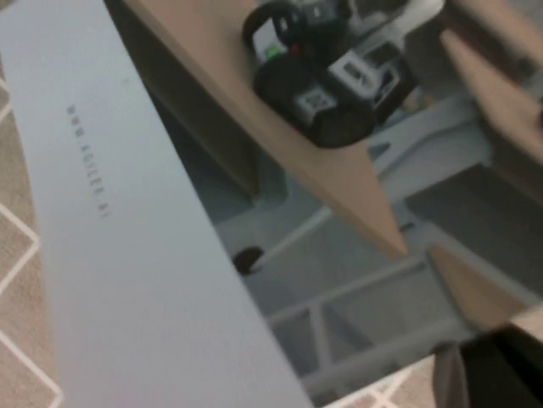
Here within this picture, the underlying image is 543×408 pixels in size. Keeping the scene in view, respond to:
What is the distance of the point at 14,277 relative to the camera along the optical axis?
226 mm

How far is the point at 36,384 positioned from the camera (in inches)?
8.68

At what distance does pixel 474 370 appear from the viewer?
0.091 metres

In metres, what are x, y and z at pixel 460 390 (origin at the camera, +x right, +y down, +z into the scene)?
(0.036, 0.033, 0.098)

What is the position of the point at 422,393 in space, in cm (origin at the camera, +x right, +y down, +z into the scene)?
(6.0, 7.0, 20.4)

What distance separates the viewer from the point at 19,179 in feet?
0.751

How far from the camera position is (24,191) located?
22.8cm

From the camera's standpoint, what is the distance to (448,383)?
0.107 metres

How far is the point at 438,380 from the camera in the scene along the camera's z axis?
11.6 centimetres

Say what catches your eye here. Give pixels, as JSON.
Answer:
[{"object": "printed cover", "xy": [170, 256]}]

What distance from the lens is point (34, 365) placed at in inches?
8.71
